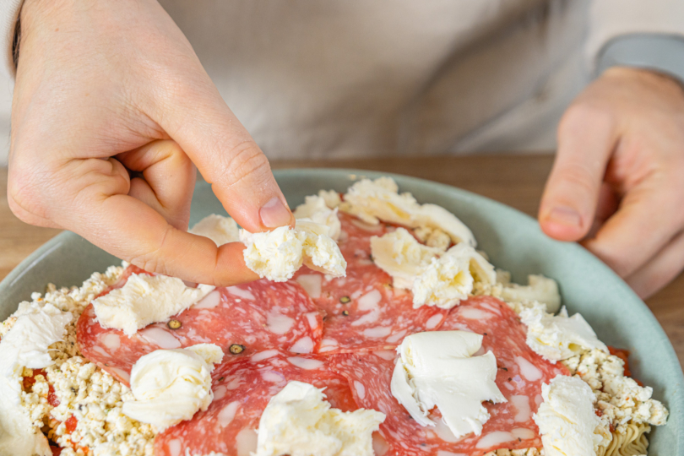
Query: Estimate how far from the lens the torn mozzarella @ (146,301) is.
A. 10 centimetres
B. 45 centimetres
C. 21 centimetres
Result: C
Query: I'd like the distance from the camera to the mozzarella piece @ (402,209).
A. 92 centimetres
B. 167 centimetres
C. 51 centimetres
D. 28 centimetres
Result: D
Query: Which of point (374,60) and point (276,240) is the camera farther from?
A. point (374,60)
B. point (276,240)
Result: A
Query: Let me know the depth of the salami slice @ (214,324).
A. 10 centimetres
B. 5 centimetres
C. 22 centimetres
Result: C
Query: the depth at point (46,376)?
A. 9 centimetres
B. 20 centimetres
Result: B
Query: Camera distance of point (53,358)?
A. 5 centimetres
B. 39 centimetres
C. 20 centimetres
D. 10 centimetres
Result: C
